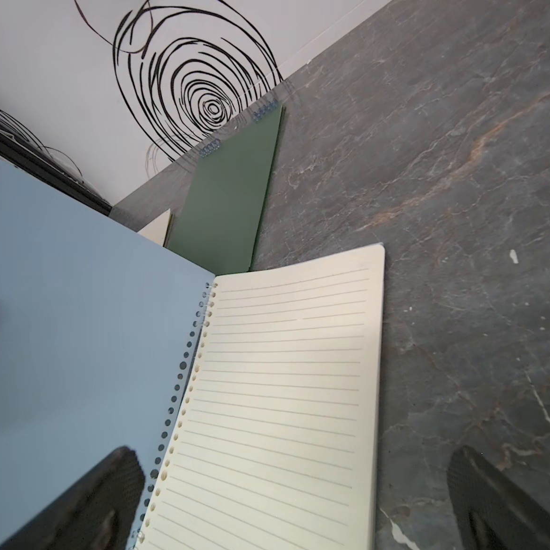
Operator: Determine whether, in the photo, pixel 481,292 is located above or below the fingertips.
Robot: above
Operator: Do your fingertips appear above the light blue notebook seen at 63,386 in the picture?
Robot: no
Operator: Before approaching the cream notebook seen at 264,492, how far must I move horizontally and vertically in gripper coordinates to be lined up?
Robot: left: 2.1 cm, down: 11.8 cm
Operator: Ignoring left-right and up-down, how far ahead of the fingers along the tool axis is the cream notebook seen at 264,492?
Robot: 6.5 cm
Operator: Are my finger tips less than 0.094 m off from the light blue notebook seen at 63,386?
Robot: no
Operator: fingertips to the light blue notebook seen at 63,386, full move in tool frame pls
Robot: left: 16.5 cm, down: 7.3 cm, forward: 10.6 cm
